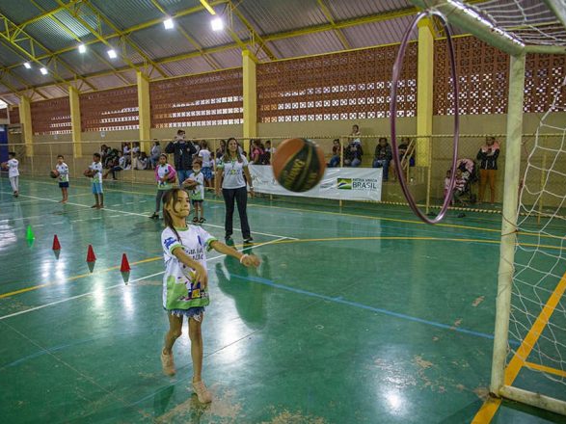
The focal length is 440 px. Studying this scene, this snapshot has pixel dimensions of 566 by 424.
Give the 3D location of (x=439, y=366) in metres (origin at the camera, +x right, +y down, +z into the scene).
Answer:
(1.50, 1.49, 4.33)

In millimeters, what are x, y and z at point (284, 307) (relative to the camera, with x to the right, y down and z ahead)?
(22, 1268, 5853)

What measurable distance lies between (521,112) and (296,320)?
129 inches

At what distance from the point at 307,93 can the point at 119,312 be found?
15721 millimetres

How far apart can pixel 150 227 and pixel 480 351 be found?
29.0 feet

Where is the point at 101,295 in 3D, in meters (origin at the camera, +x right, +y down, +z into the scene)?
(-2.65, 1.22, 6.37)

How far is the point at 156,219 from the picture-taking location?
41.6 ft

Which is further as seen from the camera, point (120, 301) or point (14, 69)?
point (14, 69)

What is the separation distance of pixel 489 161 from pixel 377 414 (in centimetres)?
1301

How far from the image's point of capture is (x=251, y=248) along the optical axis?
9.09m

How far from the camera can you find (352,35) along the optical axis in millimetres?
17988

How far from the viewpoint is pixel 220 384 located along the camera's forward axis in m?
4.00

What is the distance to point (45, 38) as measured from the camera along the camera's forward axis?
25.7 m

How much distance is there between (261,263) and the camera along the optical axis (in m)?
8.07

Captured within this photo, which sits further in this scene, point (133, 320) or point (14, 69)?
point (14, 69)

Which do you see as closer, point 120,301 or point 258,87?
point 120,301

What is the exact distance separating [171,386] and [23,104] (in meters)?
37.6

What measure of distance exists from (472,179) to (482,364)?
12.0 metres

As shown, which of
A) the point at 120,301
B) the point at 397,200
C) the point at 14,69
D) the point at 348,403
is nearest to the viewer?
the point at 348,403

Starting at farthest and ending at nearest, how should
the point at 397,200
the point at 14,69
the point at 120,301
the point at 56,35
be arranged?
the point at 14,69 > the point at 56,35 > the point at 397,200 > the point at 120,301

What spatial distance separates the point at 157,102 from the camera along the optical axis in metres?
25.7

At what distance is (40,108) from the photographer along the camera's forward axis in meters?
34.0

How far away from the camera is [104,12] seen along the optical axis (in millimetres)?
21670
